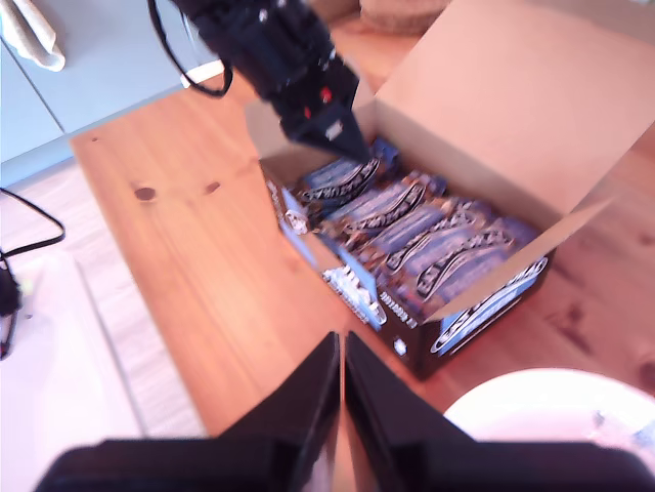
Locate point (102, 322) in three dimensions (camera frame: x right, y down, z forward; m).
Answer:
(-0.220, 0.070, 0.442)

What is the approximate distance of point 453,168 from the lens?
424 millimetres

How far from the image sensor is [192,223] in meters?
0.52

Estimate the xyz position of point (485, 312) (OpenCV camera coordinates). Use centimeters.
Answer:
(11.4, 4.8, 35.0)

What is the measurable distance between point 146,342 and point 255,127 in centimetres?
104.7

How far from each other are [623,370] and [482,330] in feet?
0.34

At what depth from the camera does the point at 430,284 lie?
0.34 metres

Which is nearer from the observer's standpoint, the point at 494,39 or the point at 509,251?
the point at 509,251

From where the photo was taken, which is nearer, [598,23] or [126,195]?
[598,23]

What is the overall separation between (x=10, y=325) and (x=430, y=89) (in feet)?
1.50

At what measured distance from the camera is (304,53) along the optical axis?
0.929 ft

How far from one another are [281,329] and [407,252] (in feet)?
0.43

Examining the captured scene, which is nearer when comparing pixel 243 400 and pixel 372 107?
pixel 243 400

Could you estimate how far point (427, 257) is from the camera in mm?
361

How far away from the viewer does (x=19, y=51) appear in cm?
156.9

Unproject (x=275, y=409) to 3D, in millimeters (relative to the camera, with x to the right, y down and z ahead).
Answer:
(-11, 30, 88)

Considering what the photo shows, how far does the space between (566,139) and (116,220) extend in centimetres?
47.0

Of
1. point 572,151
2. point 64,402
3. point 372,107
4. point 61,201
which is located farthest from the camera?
point 61,201

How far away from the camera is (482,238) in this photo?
0.36m

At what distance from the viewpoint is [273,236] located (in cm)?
48.9

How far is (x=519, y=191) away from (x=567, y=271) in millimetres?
103

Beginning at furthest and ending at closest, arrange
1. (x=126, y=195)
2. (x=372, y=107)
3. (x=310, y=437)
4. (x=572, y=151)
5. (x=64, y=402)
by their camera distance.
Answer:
(x=126, y=195), (x=372, y=107), (x=64, y=402), (x=572, y=151), (x=310, y=437)

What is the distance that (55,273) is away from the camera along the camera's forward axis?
487 mm
